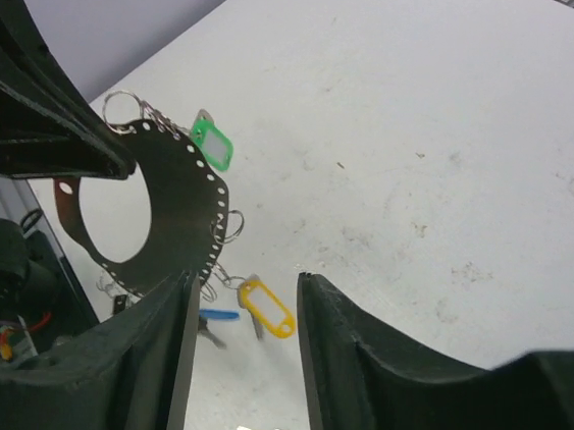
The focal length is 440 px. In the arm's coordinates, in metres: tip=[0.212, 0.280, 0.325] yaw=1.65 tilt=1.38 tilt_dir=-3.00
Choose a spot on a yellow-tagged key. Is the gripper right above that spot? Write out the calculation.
Yellow-tagged key: at (257, 299)
Spot straight below the gripper: (348, 399)
Gap right in the picture: about -0.089 m
Gap up in the picture: about 0.109 m
Picture right, in the arm's axes = (cos(yaw), sin(yaw)) = (cos(1.65), sin(1.65)) = (-0.079, 0.997)
Picture up, in the arm's axes = (-sin(yaw), cos(yaw)) = (-0.997, -0.079)
Move = gap right * picture right + gap up * picture up = -0.089 * (-0.079, 0.997) + 0.109 * (-0.997, -0.079) = (-0.102, -0.097) m
New position = tip + move = (0.212, 0.280) + (-0.102, -0.097) = (0.110, 0.183) m
Distance to move = sqrt((-0.102)^2 + (-0.097)^2) = 0.141 m
Lined up (within 0.02 m)? 0.141 >= 0.02, so no
